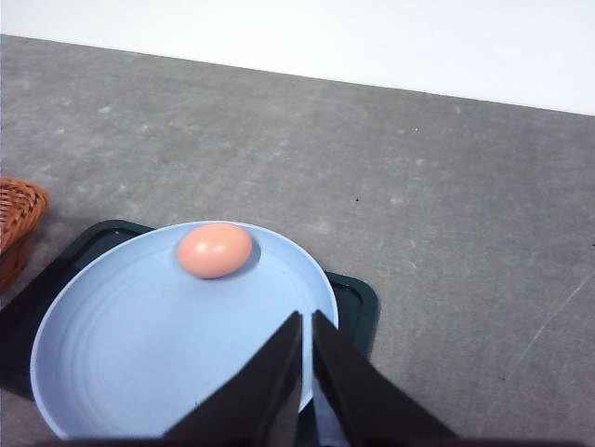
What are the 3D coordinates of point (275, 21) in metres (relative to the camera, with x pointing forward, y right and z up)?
(0.632, -0.045, 0.300)

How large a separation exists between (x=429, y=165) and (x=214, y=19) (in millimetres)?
414

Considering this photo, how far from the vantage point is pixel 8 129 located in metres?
0.528

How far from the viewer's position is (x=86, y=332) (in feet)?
0.977

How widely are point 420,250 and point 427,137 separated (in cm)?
21.1

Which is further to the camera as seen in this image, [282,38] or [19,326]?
[282,38]

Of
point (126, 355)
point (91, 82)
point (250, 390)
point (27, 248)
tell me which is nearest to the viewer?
point (250, 390)

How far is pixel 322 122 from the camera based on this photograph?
561 mm

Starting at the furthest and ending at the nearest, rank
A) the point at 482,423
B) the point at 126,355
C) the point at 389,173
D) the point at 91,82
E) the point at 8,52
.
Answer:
the point at 8,52
the point at 91,82
the point at 389,173
the point at 126,355
the point at 482,423

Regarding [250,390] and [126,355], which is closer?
[250,390]

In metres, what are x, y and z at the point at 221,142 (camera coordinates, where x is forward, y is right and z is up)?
(0.518, -0.103, 0.098)

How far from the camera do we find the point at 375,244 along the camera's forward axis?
390mm

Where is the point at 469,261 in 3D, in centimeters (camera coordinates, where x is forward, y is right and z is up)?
(37.6, 14.6, -3.5)

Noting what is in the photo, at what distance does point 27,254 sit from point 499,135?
53.7 cm

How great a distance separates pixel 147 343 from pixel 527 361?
27.2 cm

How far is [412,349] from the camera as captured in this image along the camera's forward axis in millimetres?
309

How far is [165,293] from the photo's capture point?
0.330 meters

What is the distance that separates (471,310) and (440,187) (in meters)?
0.163

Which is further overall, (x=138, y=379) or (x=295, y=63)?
(x=295, y=63)

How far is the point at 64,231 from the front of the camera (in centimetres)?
39.3

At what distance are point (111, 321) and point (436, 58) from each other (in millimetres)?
536

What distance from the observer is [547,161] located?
1.644 ft

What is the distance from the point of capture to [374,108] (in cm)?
59.5
